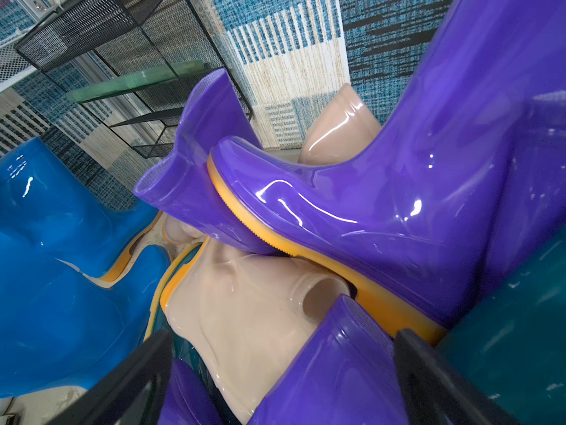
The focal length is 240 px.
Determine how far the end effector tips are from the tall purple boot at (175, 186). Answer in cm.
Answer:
It measures 13.5 centimetres.
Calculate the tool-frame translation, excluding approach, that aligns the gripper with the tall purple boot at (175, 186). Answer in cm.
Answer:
Go 8.3 centimetres left and 2.3 centimetres up.
